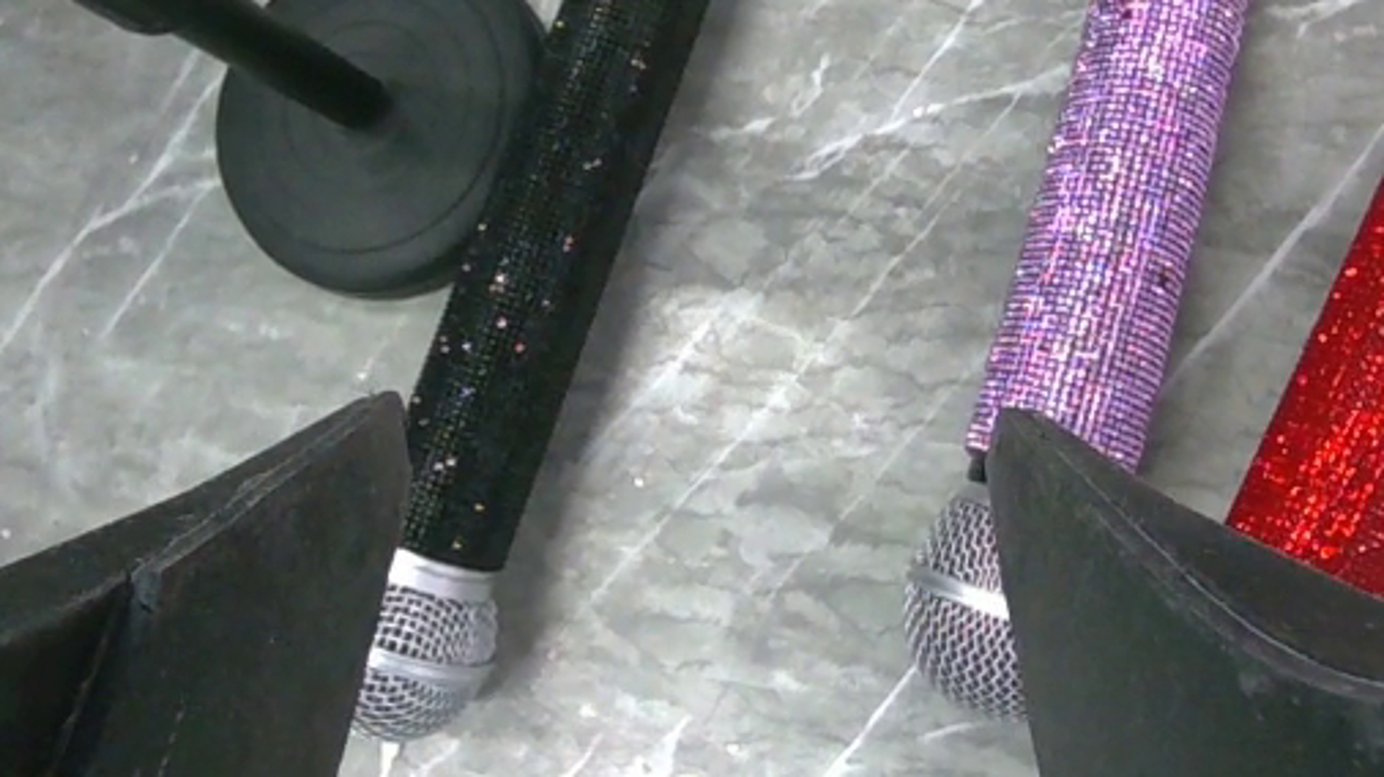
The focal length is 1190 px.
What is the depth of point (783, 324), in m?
0.33
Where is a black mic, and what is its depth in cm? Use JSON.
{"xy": [556, 203], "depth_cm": 31.5}
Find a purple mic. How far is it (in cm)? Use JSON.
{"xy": [1141, 121], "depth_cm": 28.2}
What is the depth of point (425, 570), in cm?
30.0
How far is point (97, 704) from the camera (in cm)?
8.0
